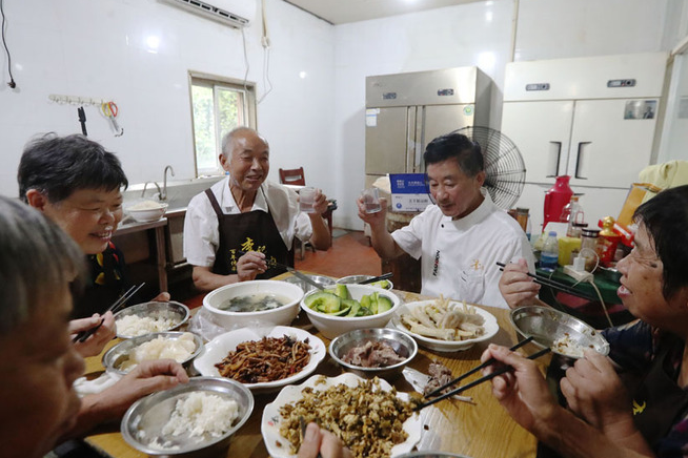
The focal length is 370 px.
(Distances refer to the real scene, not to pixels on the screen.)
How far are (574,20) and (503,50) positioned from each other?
105 centimetres

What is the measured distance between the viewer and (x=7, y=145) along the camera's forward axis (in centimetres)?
360

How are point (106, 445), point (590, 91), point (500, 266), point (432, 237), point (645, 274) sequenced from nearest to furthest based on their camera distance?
point (106, 445), point (645, 274), point (500, 266), point (432, 237), point (590, 91)

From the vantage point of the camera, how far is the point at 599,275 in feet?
7.88

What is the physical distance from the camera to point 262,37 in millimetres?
6154

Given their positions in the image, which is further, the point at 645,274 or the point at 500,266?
the point at 500,266

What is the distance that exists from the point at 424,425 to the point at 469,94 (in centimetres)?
573

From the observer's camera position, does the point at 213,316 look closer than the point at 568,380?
No

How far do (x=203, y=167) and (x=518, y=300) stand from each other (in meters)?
5.06

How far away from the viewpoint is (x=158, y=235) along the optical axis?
13.0 ft

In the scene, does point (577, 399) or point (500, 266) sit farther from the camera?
point (500, 266)

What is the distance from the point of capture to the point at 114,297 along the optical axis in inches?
84.4

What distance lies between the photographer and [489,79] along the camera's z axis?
20.6 feet

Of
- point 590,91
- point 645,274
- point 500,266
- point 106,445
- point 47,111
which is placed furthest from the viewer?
point 590,91

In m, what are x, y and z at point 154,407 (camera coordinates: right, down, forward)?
(-0.52, 0.49, 1.02)

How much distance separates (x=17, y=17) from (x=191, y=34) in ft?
6.38

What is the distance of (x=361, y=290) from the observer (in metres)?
1.75

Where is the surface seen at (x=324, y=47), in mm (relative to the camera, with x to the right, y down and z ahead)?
(-385, -3656, 7537)

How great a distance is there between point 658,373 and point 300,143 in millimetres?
6689

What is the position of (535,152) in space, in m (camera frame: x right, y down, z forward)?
(2.89, -1.14, 5.52)

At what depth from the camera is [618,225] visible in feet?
8.61

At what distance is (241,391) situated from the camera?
107cm

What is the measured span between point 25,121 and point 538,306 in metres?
4.66
